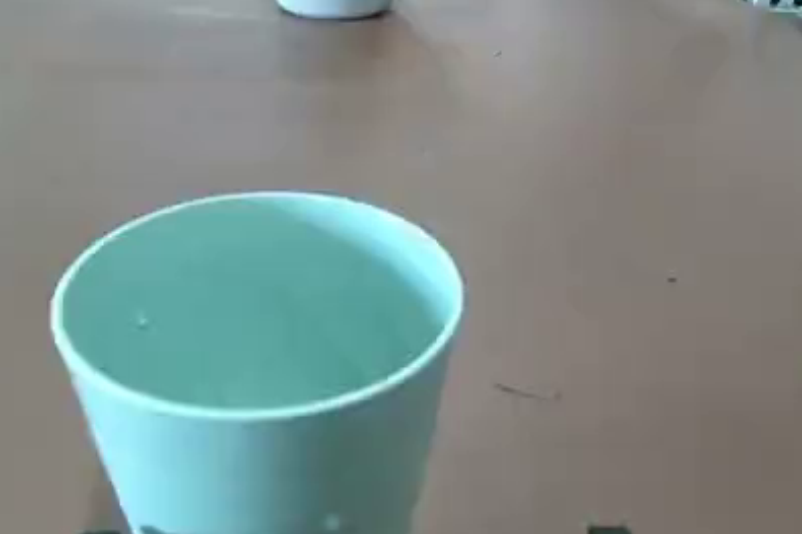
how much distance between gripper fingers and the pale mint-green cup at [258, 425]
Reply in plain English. The gap between the jaw tips and the pale mint-green cup at [258, 425] is about 49 millimetres.
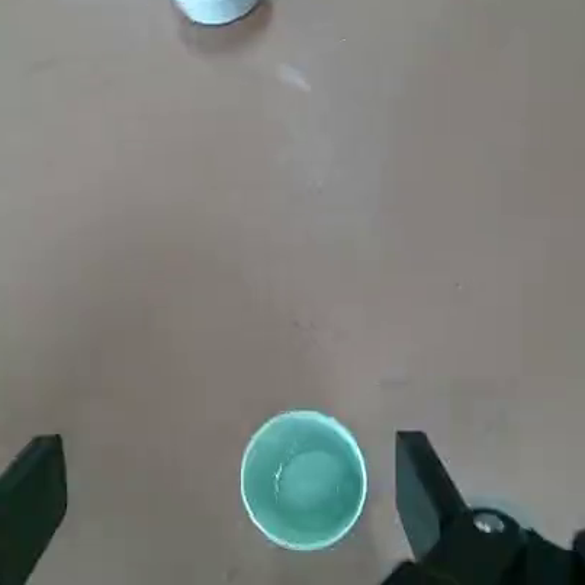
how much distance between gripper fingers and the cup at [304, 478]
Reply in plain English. The gap between the jaw tips and the cup at [304, 478] is about 266 millimetres.
